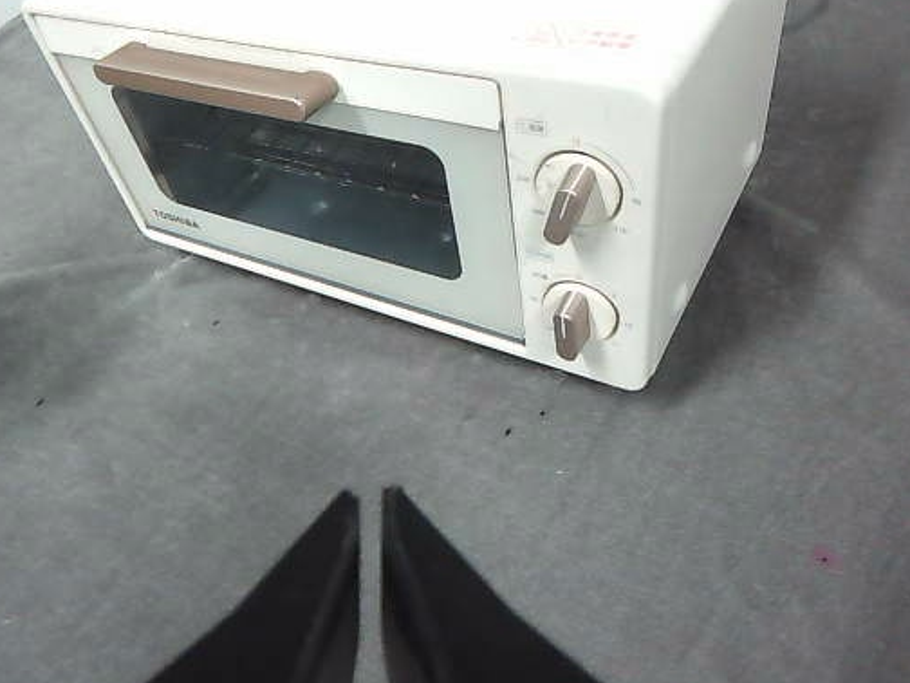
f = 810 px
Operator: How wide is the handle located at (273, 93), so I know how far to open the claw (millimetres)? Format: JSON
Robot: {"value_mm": 22}
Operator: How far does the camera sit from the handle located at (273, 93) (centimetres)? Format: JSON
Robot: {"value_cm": 36.0}
